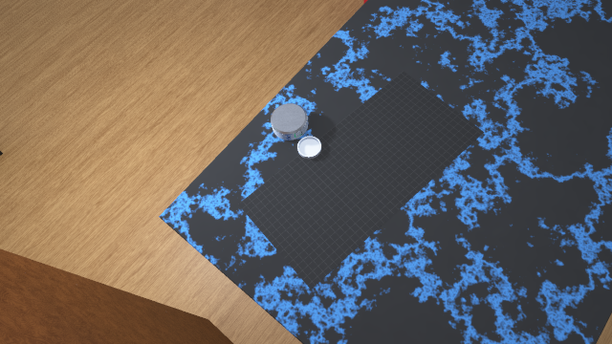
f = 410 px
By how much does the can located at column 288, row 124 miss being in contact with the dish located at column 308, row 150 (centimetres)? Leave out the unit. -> 0.9
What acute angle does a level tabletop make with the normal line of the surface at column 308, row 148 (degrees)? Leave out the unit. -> 89
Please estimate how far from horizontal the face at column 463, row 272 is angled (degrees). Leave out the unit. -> 0
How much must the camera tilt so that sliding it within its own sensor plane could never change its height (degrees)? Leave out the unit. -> 26
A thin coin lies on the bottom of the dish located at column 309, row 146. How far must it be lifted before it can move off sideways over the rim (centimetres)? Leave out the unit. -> 0.8
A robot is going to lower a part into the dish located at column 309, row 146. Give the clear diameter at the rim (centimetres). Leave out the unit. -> 4.9
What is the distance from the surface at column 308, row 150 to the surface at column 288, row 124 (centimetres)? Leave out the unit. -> 7.4
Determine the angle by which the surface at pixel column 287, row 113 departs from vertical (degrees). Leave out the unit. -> 90
